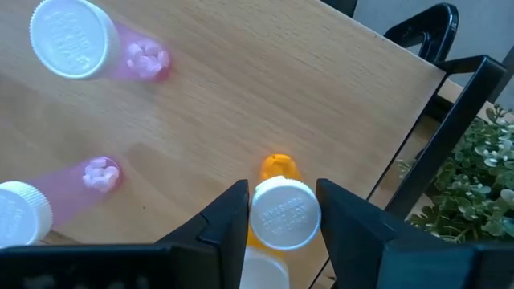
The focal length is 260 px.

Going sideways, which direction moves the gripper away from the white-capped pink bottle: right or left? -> right
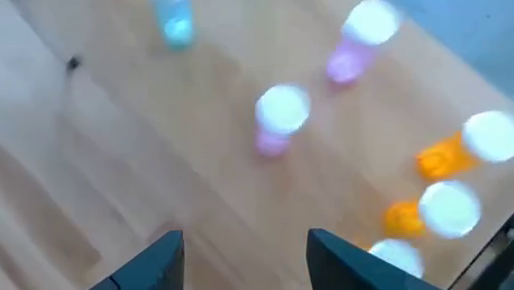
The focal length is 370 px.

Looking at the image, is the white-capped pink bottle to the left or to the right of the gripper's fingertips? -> right
